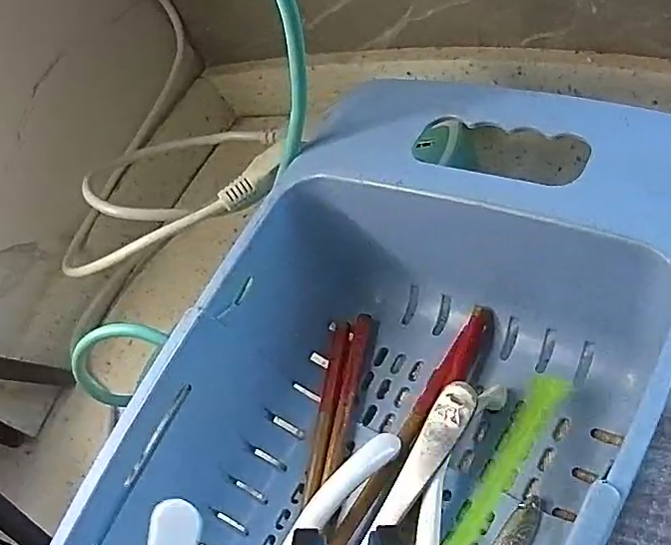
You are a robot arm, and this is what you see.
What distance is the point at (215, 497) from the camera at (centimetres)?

26.6 cm

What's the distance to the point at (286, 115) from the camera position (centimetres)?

46.4 cm

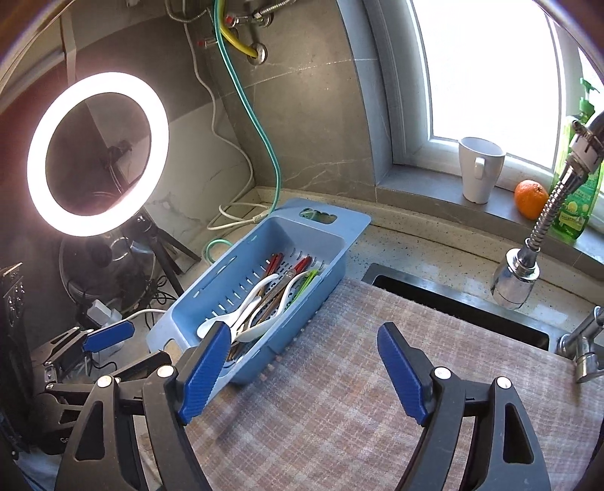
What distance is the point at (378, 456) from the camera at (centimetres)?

17.3 cm

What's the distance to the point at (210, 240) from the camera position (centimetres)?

55.2 cm

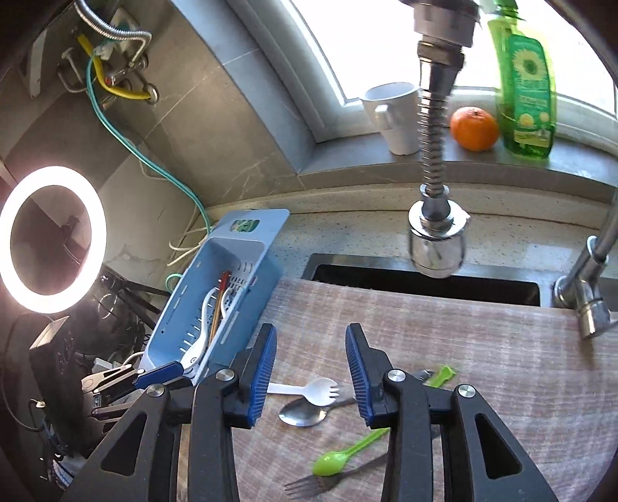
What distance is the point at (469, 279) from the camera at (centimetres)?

25.6 cm

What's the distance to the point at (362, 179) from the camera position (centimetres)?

36.0 cm

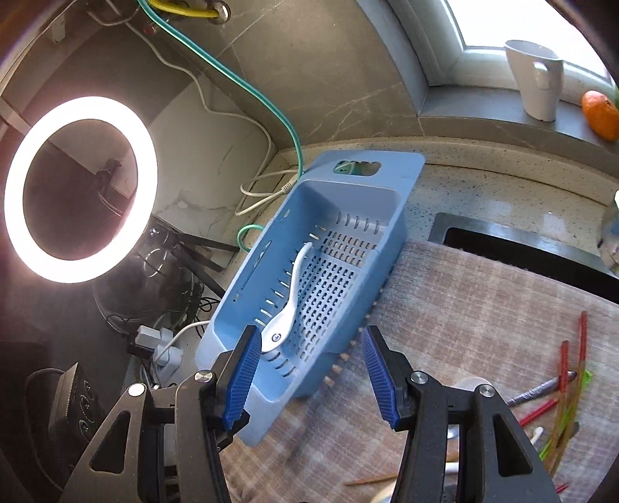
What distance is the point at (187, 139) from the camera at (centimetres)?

37.4 cm

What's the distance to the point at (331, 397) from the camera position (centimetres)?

22.7 cm

